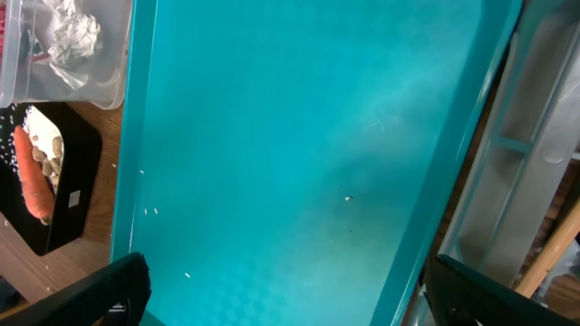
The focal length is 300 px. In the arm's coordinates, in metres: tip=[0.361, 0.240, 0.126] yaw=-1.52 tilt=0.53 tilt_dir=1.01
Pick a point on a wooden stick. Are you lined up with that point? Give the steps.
Wooden stick: pixel (565, 234)
Where the gripper would land: (367, 188)
Gap right in the image ≈ 0.095 m
Gap up in the image ≈ -0.002 m
Image right, in the arm's axes = (cos(yaw), sin(yaw)) = (cos(-1.52), sin(-1.52)) = (0.051, -0.999)
Image up, in the arm's axes = (-sin(yaw), cos(yaw)) = (0.999, 0.051)
Move = gap right × image right + gap up × image up = 0.095 × (0.051, -0.999) + (-0.002) × (0.999, 0.051) = (0.003, -0.095) m
Goal = tip + move = (0.361, 0.240) + (0.003, -0.095) = (0.364, 0.145) m
Length of the move = √(0.003² + (-0.095)²) = 0.095 m
Lined up (within 0.02 m)? 0.095 ≥ 0.02, so no
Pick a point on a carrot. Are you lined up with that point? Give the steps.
Carrot: pixel (39, 200)
Where the gripper would land: (367, 188)
Gap right in the image ≈ -0.417 m
Gap up in the image ≈ -0.057 m
Image right, in the arm's axes = (cos(yaw), sin(yaw)) = (cos(-1.52), sin(-1.52)) = (0.051, -0.999)
Image up, in the arm's axes = (-sin(yaw), cos(yaw)) = (0.999, 0.051)
Move = gap right × image right + gap up × image up = -0.417 × (0.051, -0.999) + (-0.057) × (0.999, 0.051) = (-0.078, 0.414) m
Goal = tip + move = (0.361, 0.240) + (-0.078, 0.414) = (0.283, 0.654) m
Length of the move = √((-0.078)² + 0.414²) = 0.421 m
Lined up (within 0.02 m)? 0.421 ≥ 0.02, so no
